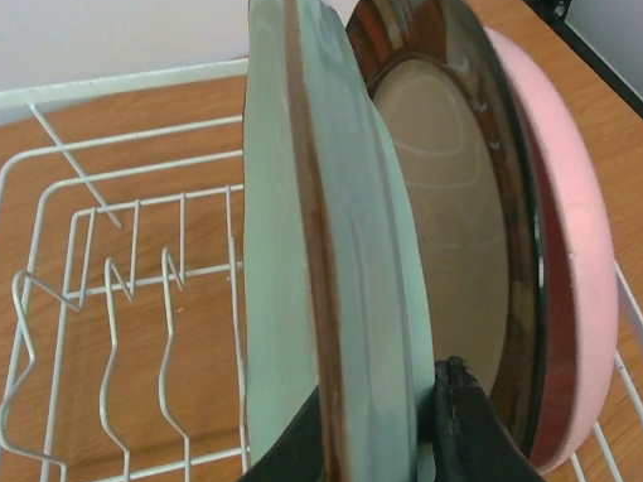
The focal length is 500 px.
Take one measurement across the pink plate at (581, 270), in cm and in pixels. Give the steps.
True size ≈ 12.3 cm
Edge pixels: (543, 73), (580, 445)
Size in pixels = √((580 - 543)² + (445 - 73)²) = 374 px
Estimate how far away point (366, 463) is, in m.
0.065
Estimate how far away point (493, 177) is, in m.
0.148
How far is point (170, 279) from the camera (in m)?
0.333
